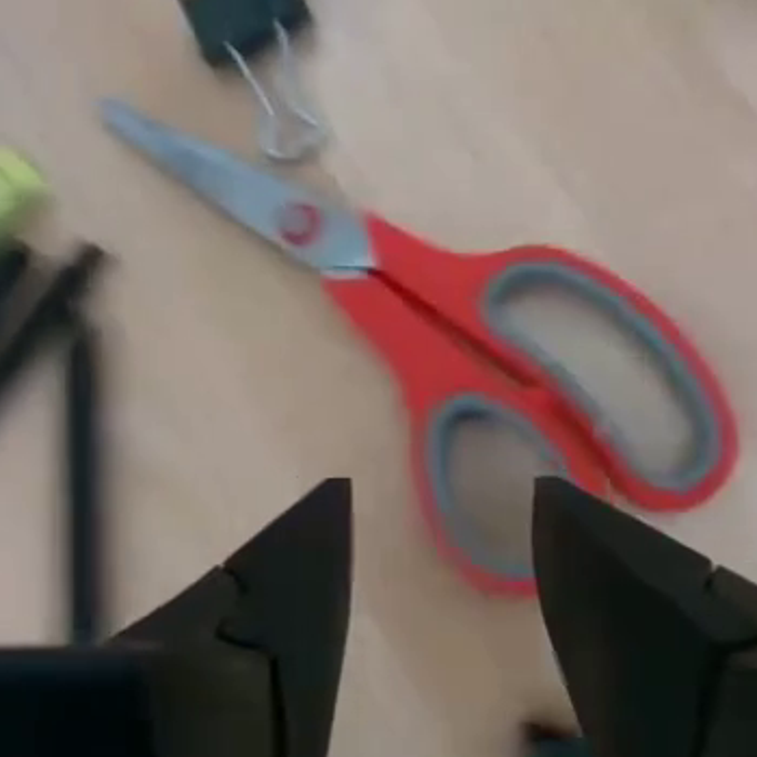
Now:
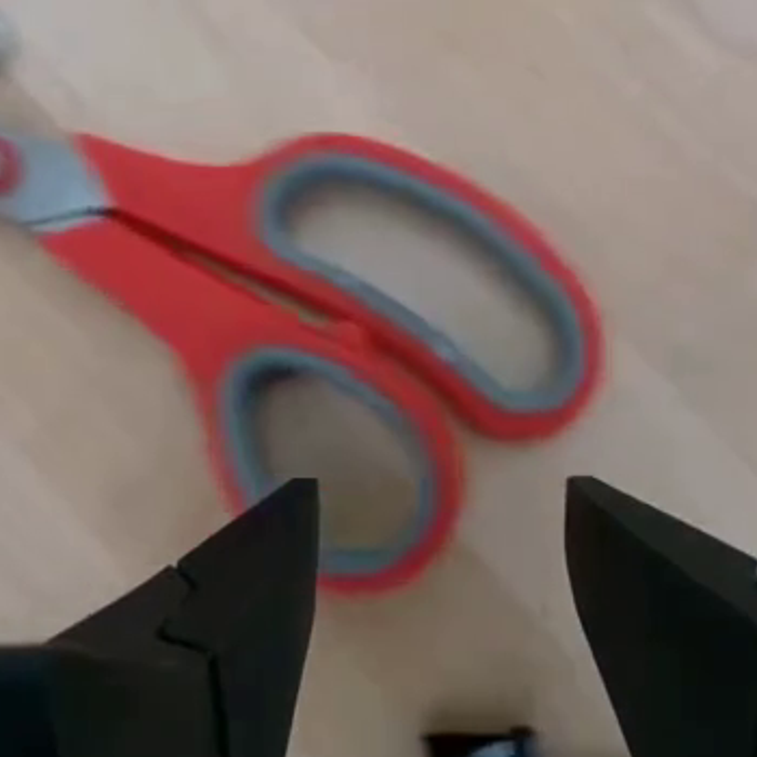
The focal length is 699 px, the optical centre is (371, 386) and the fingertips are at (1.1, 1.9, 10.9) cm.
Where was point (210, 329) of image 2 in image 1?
[431, 373]
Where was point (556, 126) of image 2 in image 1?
[734, 271]
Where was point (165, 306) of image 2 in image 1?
[403, 348]
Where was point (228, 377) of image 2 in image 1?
[437, 411]
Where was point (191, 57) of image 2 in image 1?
[456, 170]
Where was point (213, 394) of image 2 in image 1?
[423, 421]
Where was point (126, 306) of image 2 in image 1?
[373, 343]
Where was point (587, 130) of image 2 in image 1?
out of view
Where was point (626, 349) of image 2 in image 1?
[755, 458]
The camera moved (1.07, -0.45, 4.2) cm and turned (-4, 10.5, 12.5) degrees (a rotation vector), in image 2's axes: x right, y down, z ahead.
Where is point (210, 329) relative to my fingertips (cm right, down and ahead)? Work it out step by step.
Same point in image 1: (431, 373)
Lens distortion: small
Corrected for the turn = (431, 373) rotated by (4, -10.5, -12.5) degrees = (294, 325)
Disparity in x = 294 - 210 = 84 px
Pixels from centre = 294 - 371 = -77 px
Depth = (focal length · move right - pixels from centre · move ahead) / disparity = (699 · 1.07 - (-77) · 4.2) / 84 = (747.93 - (-323.4)) / 84 = 1071.33 / 84 = 12.8 cm
Right of the camera = (x - centre x) · depth / focal length = (210 - 371) · 12.8 / 699 = -2.9 cm
Down from the camera = (y - centre y) · depth / focal length = (329 - 386) · 12.8 / 699 = -1.0 cm
From the fingertips = (right, down, depth) - fingertips = (-2.9, -1.0, 12.8) - (1.1, 1.9, 10.9) = (-4.0, -2.9, 1.9) cm
Between the fingers? no
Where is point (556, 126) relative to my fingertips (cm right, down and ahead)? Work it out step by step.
Same point in image 1: (734, 271)
Lens distortion: small
Corrected for the turn = (734, 271) rotated by (4, -10.5, -12.5) degrees = (554, 171)
Disparity in y = 171 - 126 = 45 px
Pixels from centre = 171 - 386 = -215 px
Depth = (focal length · move down - pixels from centre · move ahead) / disparity = (699 · (-0.45) - (-215) · 4.2) / 45 = (-314.55 - (-903)) / 45 = 588.45 / 45 = 13.1 cm
Right of the camera = (x - centre x) · depth / focal length = (556 - 371) · 13.1 / 699 = 3.5 cm
Down from the camera = (y - centre y) · depth / focal length = (126 - 386) · 13.1 / 699 = -4.9 cm
From the fingertips = (right, down, depth) - fingertips = (3.5, -4.9, 13.1) - (1.1, 1.9, 10.9) = (2.4, -6.8, 2.2) cm
Between the fingers? no
